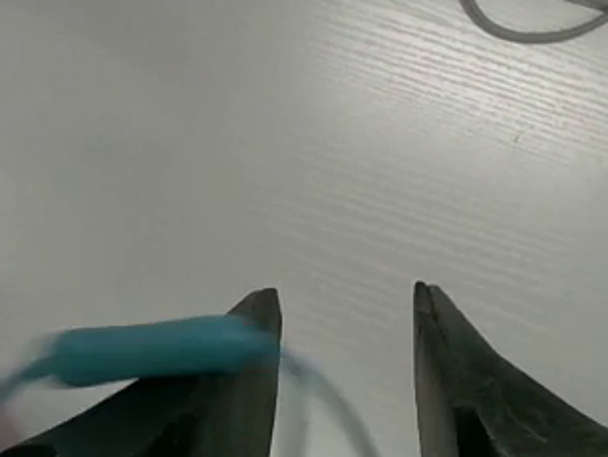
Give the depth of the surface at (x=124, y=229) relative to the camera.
33.6 cm
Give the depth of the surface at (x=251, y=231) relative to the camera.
33.8 cm
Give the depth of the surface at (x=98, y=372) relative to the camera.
10.6 cm
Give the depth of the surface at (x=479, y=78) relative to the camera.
34.2 cm
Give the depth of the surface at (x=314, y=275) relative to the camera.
33.9 cm
